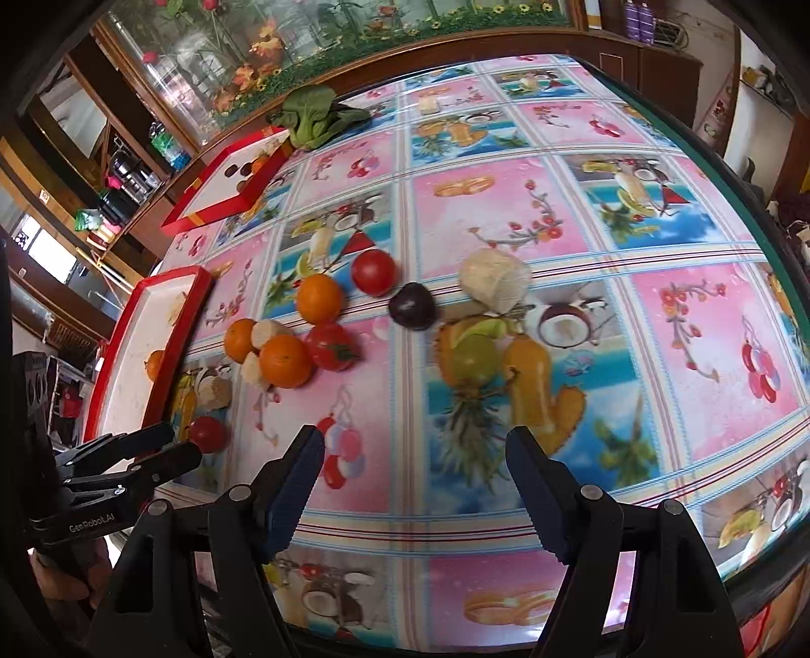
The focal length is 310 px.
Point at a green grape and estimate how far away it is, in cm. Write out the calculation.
Position in the image: (476, 362)
Endpoints: (476, 334), (476, 386)
Size in pixels = 386 - 334 = 52 px
Real size: about 2.7 cm
Depth = focal length * real size / size in pixels = 310 * 2.7 / 52 = 16.1 cm
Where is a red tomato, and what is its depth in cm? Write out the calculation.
Position in the image: (372, 268)
Endpoints: (358, 288), (390, 256)
Size in pixels = sqrt((390 - 358)^2 + (288 - 256)^2) = 45 px
Real size: about 3.0 cm
Depth = focal length * real size / size in pixels = 310 * 3.0 / 45 = 20.7 cm
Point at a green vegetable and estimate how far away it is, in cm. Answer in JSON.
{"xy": [310, 113], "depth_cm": 33.4}
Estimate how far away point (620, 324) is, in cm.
15.7
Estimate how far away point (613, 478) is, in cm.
12.2
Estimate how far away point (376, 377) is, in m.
0.192
